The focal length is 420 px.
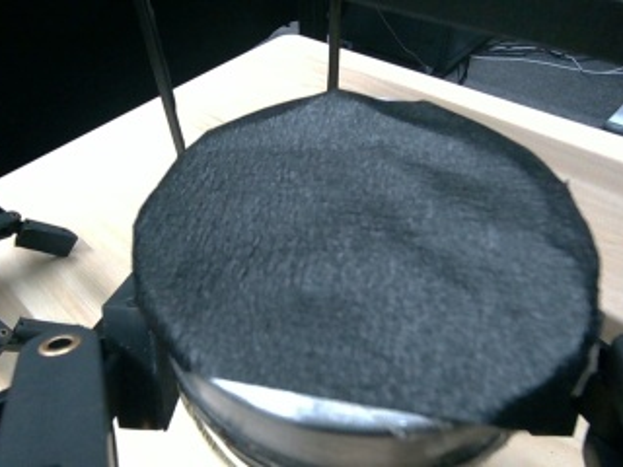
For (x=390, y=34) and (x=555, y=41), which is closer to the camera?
(x=555, y=41)

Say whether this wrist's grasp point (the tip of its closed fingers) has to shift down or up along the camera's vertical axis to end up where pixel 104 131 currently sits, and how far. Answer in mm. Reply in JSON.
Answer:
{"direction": "up", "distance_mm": 121}

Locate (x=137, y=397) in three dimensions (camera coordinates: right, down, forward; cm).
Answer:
(-3.4, 3.2, 8.0)

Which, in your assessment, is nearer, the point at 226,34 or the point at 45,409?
the point at 45,409

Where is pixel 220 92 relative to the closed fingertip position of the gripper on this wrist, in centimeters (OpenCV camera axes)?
(-11.5, -18.1, 40.3)

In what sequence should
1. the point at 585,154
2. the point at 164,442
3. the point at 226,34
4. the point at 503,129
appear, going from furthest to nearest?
1. the point at 226,34
2. the point at 503,129
3. the point at 585,154
4. the point at 164,442

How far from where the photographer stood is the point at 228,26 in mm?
846

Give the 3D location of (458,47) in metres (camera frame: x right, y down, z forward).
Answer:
(0.577, -0.735, 1.696)

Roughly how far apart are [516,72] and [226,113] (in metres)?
1.699

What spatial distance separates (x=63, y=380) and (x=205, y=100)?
1.584 feet

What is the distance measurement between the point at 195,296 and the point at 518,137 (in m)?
0.452

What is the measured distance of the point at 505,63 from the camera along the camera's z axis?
6.078ft

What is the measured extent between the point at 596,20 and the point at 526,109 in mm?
402

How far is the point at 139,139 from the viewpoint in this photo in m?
0.451

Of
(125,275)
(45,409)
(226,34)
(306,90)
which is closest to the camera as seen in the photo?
(45,409)

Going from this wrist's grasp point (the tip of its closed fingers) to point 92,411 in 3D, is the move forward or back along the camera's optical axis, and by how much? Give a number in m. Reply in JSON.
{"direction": "back", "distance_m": 0.053}

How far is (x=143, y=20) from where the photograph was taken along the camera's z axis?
26.1 centimetres

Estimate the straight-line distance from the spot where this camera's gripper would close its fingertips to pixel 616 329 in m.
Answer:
0.272

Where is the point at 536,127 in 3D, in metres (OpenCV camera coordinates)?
(0.233, -0.111, 0.451)

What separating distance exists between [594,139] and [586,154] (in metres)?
0.031

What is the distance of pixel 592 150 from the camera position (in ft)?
1.387

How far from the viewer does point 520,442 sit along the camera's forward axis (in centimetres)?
24.2

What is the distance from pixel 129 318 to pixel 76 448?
2.7 cm

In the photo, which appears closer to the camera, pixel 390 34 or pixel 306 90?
pixel 306 90

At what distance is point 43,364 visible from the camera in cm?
6.8

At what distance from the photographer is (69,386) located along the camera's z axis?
0.208ft

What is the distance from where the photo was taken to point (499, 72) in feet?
5.887
